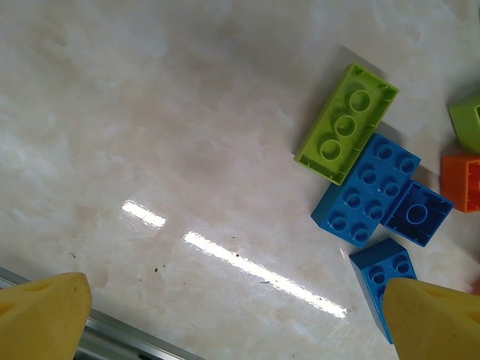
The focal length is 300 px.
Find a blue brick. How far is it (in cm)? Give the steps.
Position in the image: (350, 209)
Opposite edges: (335, 234), (394, 144)
Apparent size = sqrt((394 - 335)**2 + (234 - 144)**2) = 108 px
Real size ~ 6.2 cm
Distance = focal length * real size / apparent size = 300 * 6.2 / 108 = 17.2 cm
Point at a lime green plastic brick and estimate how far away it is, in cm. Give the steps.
Position in the image: (361, 100)
Opposite edges: (317, 172), (375, 75)
Apparent size = sqrt((375 - 317)**2 + (172 - 75)**2) = 113 px
Real size ~ 6.2 cm
Distance = focal length * real size / apparent size = 300 * 6.2 / 113 = 16.5 cm
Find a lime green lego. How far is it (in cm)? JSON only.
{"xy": [466, 112], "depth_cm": 16.8}
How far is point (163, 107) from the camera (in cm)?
17.7
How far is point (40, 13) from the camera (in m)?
0.163
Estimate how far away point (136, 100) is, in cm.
17.5
